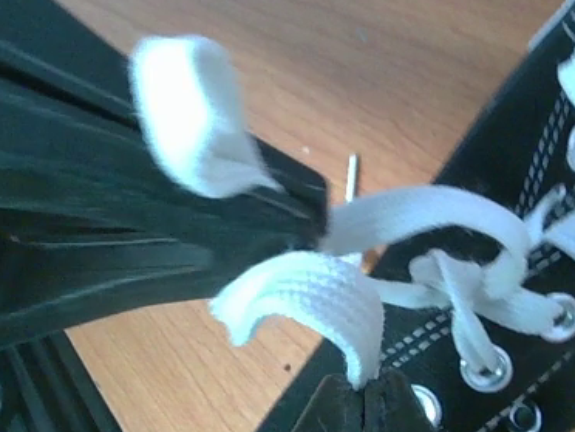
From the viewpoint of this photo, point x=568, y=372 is 12.0 centimeters away.
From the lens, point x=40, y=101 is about 8.7 centimeters away.
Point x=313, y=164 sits 23.7 centimeters from the camera.
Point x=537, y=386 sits 11.9 centimeters from the camera.
